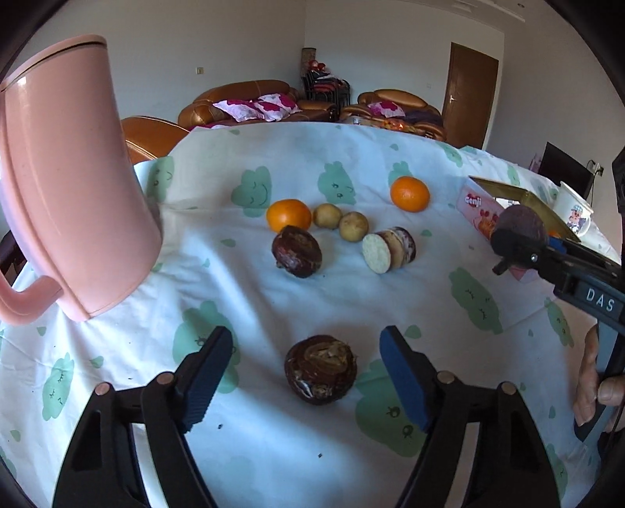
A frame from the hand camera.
The table seen at [352, 285] — depth, in millimeters? 175
Out of the dark brown fruit seen at [298, 251] and the surface at [414, 201], which one is the farther away? surface at [414, 201]
Find the depth of the surface at [499, 298]. (Unit: millimeters) 164
